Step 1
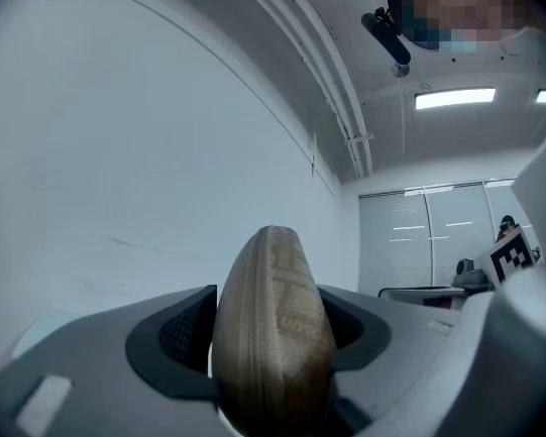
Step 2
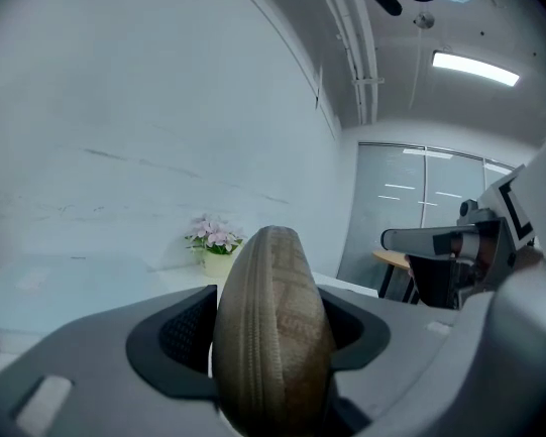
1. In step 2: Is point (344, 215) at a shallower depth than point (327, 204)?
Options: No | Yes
No
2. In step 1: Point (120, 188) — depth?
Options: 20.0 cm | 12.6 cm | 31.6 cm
31.6 cm
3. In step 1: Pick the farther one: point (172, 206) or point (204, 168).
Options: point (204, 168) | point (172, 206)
point (204, 168)
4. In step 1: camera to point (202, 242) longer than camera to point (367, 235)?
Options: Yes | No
No
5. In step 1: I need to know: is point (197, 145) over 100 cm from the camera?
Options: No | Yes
No
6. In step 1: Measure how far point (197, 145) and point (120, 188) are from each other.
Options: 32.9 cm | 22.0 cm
32.9 cm
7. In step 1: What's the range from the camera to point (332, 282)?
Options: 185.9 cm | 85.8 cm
185.9 cm
